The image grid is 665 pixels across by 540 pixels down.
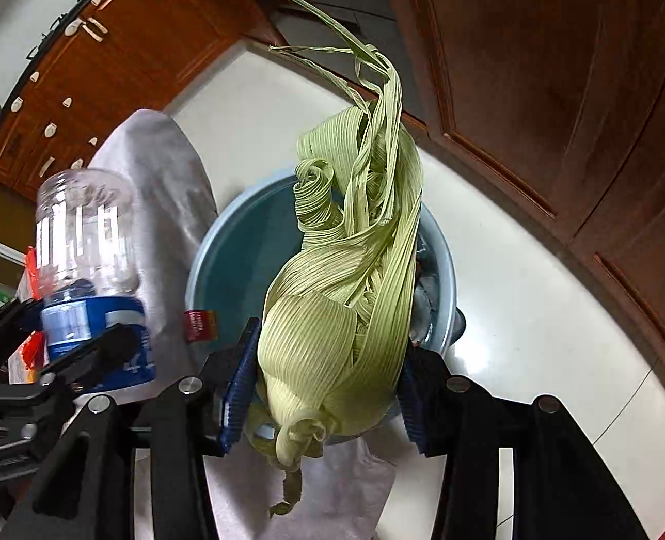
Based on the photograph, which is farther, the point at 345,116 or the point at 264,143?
the point at 264,143

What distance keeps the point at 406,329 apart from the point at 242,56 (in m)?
1.538

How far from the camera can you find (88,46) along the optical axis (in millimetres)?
711

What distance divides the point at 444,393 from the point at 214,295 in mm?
260

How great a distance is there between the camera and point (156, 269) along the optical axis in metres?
0.249

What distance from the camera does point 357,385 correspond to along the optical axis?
0.296 feet

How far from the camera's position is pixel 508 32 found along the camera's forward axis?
226 mm

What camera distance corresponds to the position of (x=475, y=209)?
24.25 inches

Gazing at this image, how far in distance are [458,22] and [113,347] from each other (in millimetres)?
442

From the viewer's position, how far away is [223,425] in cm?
6.9

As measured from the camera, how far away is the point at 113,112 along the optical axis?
1.002 m

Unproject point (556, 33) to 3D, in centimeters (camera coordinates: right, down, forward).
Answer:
(21.3, -21.4, 17.6)

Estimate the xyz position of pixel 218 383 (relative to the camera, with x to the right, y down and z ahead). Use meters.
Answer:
(-0.032, 0.032, 0.082)

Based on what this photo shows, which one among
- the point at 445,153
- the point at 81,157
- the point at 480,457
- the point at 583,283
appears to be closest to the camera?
the point at 480,457

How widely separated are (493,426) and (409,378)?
3.1cm

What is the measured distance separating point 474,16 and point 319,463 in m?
0.482

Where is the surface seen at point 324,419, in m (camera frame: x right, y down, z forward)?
(-0.002, 0.046, 0.089)

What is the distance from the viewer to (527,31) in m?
0.204

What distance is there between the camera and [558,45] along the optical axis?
0.186 meters

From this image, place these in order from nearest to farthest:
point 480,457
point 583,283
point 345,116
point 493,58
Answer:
1. point 480,457
2. point 345,116
3. point 493,58
4. point 583,283

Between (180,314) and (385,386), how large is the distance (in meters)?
0.216

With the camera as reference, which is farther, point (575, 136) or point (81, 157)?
point (81, 157)

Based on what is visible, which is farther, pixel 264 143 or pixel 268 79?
pixel 268 79
